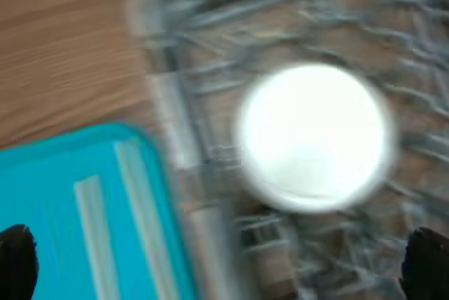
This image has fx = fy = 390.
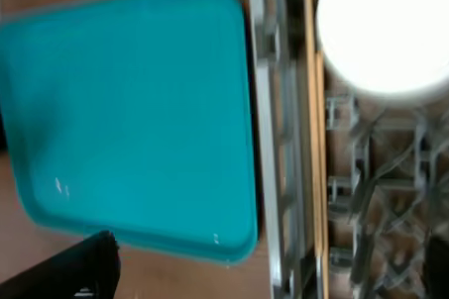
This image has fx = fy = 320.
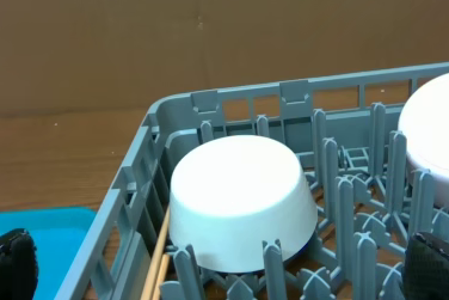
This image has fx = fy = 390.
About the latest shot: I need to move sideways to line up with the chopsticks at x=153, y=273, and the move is 5.1 cm to the left.
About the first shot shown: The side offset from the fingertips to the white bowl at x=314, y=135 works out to 6.2 cm to the right.
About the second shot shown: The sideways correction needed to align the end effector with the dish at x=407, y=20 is 7.7 cm to the right.
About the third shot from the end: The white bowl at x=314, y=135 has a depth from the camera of 25.3 cm.
